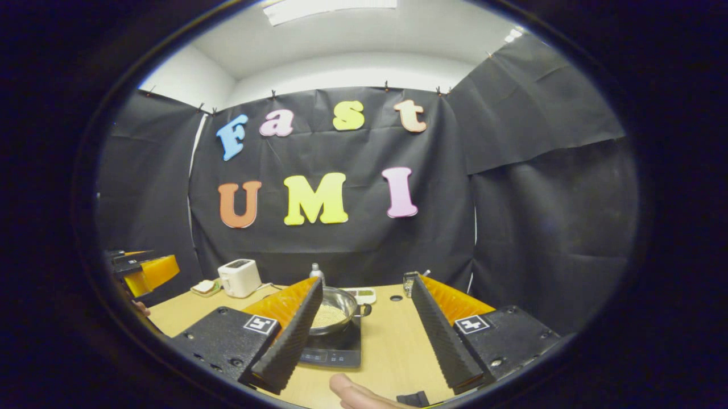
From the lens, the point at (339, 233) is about 97 cm away.
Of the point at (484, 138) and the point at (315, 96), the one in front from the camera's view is the point at (484, 138).
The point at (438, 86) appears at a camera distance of 105 cm.
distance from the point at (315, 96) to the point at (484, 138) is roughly 115 cm
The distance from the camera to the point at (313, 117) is 103 cm.
